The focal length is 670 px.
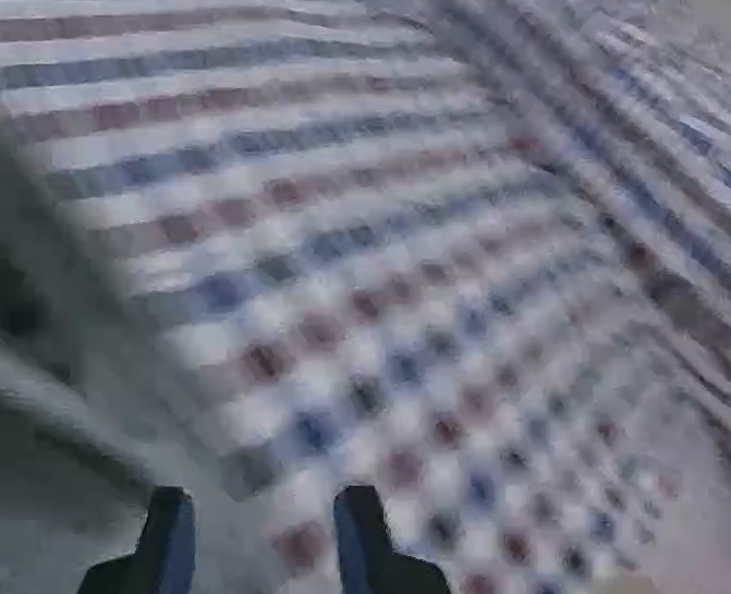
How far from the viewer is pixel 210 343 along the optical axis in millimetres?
386

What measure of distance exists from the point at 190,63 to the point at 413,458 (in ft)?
1.175

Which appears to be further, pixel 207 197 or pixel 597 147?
pixel 597 147

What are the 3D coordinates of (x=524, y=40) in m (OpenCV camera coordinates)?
(0.198, -0.307, 0.756)

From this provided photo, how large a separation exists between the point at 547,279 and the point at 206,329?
0.418 metres

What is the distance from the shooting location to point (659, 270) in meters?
0.752

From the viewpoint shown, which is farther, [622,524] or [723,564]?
[723,564]

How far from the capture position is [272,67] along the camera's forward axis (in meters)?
0.591

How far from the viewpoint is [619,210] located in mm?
760

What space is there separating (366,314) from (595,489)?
10.61 inches

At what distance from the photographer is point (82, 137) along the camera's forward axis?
408 millimetres

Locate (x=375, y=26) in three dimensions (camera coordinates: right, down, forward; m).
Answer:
(0.019, -0.328, 0.773)

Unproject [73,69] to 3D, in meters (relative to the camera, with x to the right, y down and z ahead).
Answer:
(-0.208, -0.170, 0.439)

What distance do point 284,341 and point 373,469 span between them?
9.8 centimetres

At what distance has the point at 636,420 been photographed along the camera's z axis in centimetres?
67.2

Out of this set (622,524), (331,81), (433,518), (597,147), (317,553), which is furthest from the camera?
(597,147)

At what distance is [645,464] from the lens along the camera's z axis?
0.642 metres

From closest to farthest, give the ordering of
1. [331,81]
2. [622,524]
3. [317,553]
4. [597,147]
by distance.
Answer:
1. [317,553]
2. [622,524]
3. [331,81]
4. [597,147]

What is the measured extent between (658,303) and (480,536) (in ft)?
1.499

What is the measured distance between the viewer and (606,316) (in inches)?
29.31

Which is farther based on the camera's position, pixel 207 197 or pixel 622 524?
pixel 622 524

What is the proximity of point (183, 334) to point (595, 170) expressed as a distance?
574mm

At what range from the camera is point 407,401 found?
46.5cm
